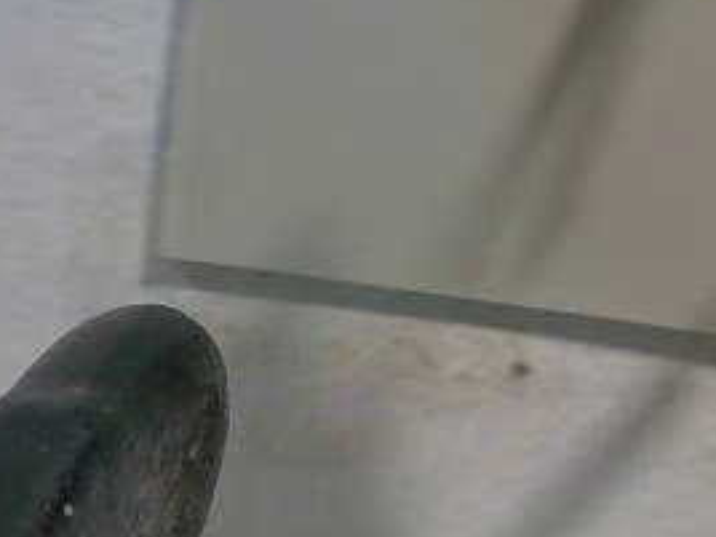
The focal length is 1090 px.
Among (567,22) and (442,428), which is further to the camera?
(442,428)

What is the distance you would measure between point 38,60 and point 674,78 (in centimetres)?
15.4

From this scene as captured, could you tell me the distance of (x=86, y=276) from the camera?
289mm

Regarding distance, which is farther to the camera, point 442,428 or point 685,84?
point 442,428

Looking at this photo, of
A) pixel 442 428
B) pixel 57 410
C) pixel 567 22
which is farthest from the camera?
pixel 442 428

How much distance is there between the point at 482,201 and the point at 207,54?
0.250 feet

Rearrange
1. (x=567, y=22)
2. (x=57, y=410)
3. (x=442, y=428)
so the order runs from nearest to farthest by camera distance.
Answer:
1. (x=57, y=410)
2. (x=567, y=22)
3. (x=442, y=428)

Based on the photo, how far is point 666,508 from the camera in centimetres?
31.2

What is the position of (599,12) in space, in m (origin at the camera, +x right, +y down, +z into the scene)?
(0.059, -0.062, 0.258)

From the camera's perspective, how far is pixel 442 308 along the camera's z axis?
0.946ft

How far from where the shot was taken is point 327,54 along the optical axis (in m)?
0.27

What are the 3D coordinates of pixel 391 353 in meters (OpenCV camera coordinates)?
(0.010, 0.023, 0.294)

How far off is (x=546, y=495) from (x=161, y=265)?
0.13 metres

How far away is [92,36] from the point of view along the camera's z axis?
26.7 cm

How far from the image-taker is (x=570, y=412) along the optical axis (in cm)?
30.0

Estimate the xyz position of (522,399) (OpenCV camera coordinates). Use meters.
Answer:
(0.046, 0.036, 0.299)

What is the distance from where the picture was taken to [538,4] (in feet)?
0.85

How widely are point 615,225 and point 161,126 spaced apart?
0.12m

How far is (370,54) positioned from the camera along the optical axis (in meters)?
0.26

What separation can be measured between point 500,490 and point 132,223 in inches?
4.97

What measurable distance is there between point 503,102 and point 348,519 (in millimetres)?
129

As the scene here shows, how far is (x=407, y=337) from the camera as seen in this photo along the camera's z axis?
0.29m
